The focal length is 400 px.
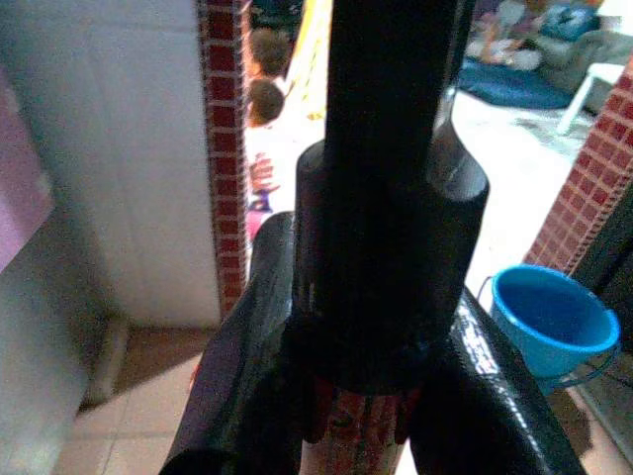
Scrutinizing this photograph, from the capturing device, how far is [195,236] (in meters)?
0.916

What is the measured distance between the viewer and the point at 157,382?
0.952 m

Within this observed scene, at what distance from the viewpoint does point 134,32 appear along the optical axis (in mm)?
659

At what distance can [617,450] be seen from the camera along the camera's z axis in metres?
0.948

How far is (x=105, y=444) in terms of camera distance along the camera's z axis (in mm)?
841

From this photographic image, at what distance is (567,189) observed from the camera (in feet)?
3.748

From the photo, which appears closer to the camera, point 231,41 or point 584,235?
point 231,41

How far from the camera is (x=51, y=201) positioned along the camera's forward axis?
0.668 meters

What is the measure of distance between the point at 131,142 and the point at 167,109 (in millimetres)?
107

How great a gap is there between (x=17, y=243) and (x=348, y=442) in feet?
2.162

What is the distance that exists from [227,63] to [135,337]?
725 mm

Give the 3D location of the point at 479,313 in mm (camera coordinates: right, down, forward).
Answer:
(25, 12, 65)

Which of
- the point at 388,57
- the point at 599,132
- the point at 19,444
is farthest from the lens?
the point at 599,132

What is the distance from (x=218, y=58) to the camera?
0.687 meters

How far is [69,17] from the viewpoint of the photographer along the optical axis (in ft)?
2.111

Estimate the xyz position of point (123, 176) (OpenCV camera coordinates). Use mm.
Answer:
(-403, -121, 823)

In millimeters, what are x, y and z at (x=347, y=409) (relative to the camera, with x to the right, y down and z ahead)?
(4, 28, 65)

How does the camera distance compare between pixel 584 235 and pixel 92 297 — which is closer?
pixel 92 297

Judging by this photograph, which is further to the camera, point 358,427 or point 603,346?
point 603,346

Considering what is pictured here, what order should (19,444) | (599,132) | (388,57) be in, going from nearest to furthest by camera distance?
(388,57) < (19,444) < (599,132)

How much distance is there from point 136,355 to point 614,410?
47.31 inches

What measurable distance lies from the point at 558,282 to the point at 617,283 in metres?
0.212

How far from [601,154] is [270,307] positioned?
122.6cm
